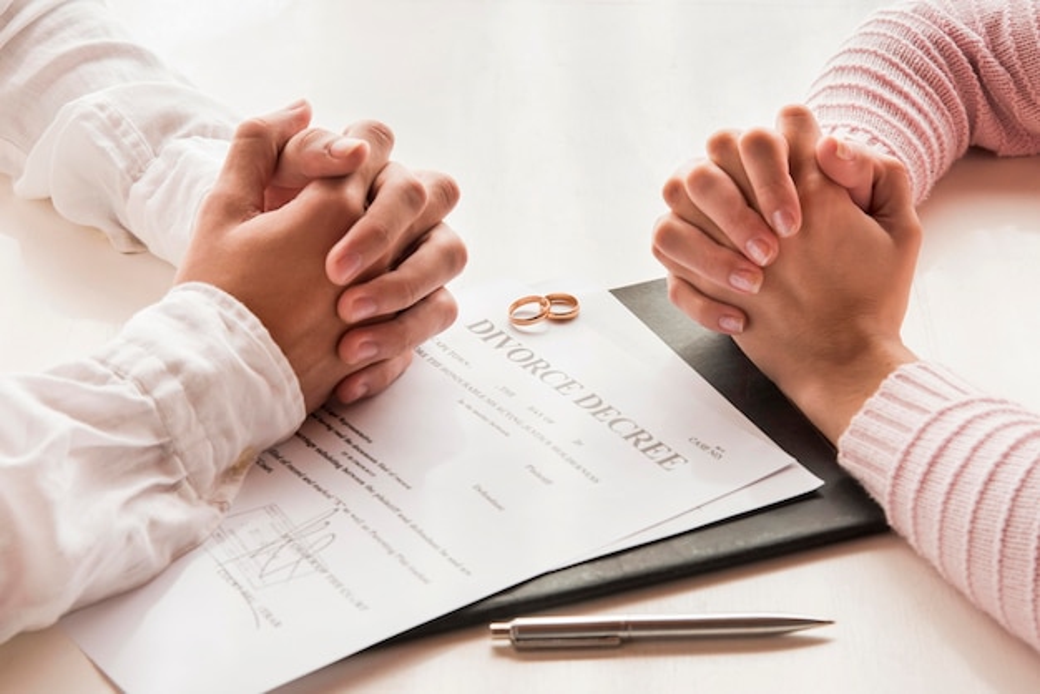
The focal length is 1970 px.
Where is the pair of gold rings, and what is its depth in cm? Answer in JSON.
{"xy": [544, 309], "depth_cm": 94.0}
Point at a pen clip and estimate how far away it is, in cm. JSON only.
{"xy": [567, 643], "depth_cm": 77.6}
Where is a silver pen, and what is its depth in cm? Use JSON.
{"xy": [642, 628], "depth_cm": 77.6}
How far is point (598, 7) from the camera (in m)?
1.243
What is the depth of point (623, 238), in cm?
101.6
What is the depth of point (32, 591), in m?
0.760
